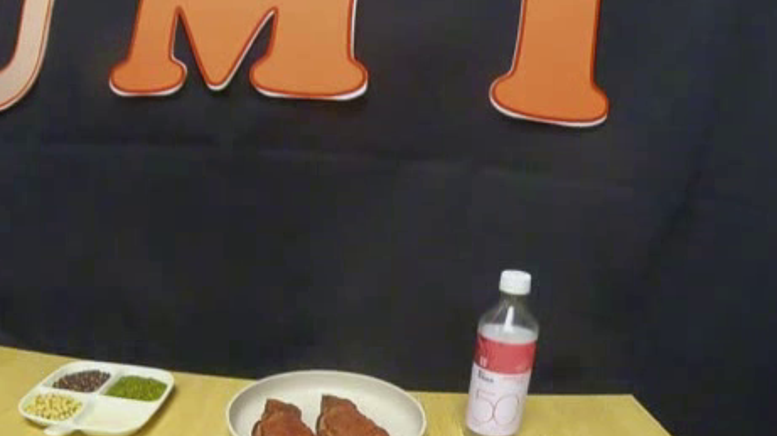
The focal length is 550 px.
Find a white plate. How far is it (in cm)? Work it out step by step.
Location: (386, 404)
Opposite edges: (228, 426), (425, 426)
Apparent size = 425 − 228 = 197 px
Actual size ≈ 18.4 cm
Distance = focal length × actual size ÷ apparent size = 550 × 18.4 ÷ 197 = 51.4 cm
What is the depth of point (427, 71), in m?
0.582
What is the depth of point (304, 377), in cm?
56.5
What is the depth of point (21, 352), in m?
0.576
